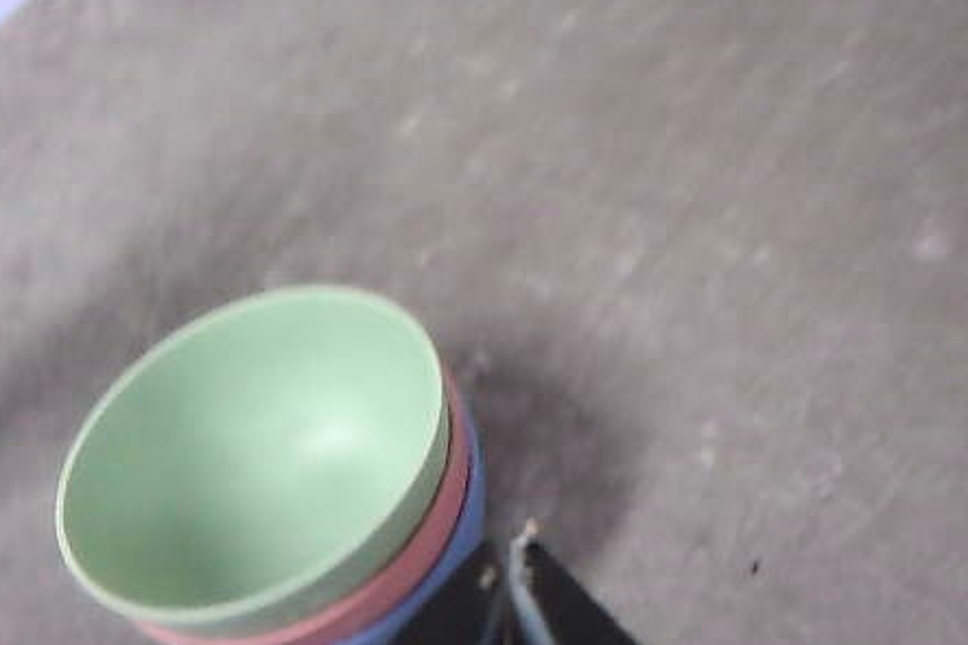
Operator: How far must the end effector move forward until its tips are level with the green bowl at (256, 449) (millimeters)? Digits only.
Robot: 290
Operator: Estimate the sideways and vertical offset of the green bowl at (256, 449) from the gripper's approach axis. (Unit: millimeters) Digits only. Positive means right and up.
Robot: (-114, -122)
